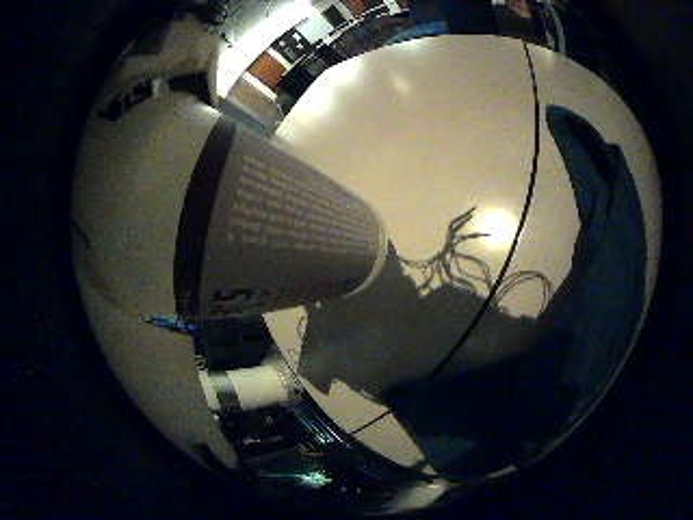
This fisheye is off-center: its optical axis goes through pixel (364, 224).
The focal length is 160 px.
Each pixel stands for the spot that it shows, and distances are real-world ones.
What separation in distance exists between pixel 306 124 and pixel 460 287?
54.4 cm

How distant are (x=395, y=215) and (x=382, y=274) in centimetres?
6.6

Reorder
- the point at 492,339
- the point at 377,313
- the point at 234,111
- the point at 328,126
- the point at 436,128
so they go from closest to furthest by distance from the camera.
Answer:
the point at 492,339 < the point at 377,313 < the point at 436,128 < the point at 328,126 < the point at 234,111

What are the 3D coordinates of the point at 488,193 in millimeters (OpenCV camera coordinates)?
(118, -24, 136)

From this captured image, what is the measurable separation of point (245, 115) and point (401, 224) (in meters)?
1.796

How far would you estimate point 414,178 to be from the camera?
0.609ft

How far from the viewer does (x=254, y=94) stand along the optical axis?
92.12 inches

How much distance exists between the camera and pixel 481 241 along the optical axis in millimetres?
127

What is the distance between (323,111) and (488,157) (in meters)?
0.440

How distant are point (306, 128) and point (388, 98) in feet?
0.894

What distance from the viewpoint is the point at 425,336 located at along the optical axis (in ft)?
0.403

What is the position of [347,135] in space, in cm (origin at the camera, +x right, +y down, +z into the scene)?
(-4.0, -16.1, 29.2)

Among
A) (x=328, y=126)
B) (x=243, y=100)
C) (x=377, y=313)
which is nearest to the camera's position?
(x=377, y=313)

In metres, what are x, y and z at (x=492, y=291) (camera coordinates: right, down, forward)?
(0.109, 0.064, 0.112)

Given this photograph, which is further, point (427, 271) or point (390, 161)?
point (390, 161)

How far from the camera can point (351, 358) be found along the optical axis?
0.148 metres

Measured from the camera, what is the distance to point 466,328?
0.108 meters

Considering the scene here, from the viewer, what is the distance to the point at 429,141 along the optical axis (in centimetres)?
19.1

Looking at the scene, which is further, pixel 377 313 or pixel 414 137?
pixel 414 137

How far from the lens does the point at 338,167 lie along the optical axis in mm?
269

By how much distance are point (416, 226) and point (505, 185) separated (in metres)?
0.101

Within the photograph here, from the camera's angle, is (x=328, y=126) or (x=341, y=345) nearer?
(x=341, y=345)

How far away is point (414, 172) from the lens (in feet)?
0.618
